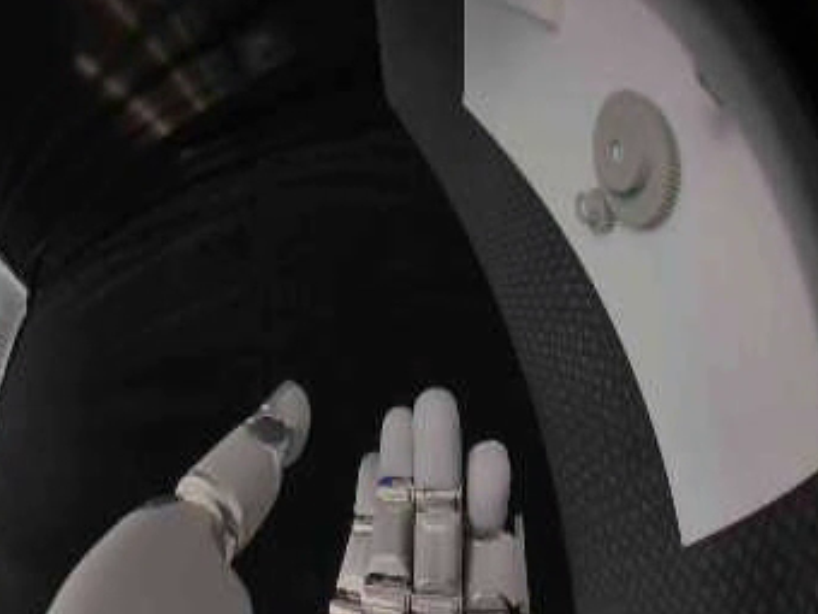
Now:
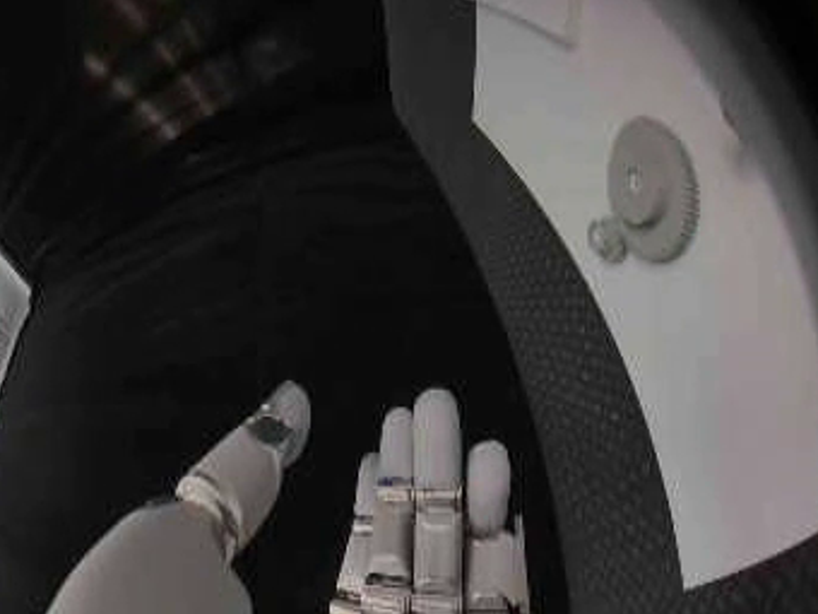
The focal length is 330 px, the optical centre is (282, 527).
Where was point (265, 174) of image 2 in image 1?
[260, 168]
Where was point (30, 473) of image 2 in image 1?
[29, 473]
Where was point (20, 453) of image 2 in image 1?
[20, 454]
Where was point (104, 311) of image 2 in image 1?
[101, 310]
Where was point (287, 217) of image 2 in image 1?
[282, 210]
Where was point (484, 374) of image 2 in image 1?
[482, 359]
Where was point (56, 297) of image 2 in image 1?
[53, 296]
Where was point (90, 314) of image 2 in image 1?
[87, 312]
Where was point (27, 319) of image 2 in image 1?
[24, 319]
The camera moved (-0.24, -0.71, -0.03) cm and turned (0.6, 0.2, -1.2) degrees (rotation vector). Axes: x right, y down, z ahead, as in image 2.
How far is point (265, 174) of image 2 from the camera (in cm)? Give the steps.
Match in image 1: (260, 168)
Lens distortion: too large to triangulate
Depth by eye ≈ 76.6 cm
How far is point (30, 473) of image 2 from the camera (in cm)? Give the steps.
Match in image 1: (29, 473)
Lens distortion: too large to triangulate
Depth by eye ≈ 82.6 cm
